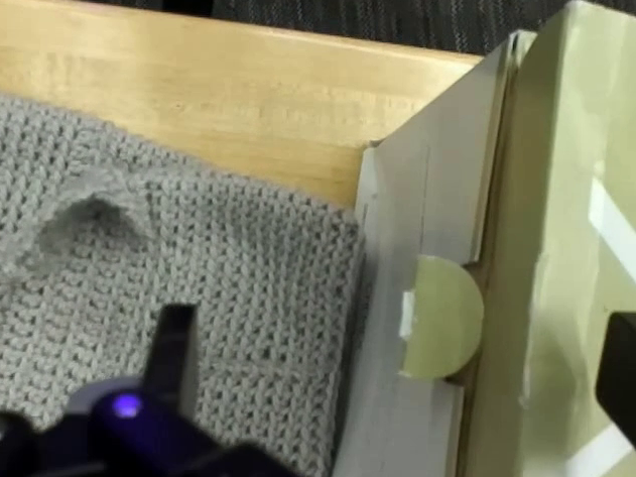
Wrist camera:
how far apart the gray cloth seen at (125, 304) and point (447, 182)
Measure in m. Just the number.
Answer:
0.15
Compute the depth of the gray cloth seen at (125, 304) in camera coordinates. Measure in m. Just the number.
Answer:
0.30
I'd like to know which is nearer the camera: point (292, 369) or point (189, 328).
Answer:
point (189, 328)
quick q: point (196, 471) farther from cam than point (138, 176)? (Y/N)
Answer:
N
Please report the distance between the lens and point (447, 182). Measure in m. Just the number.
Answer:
0.23
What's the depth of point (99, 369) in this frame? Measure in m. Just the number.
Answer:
0.30
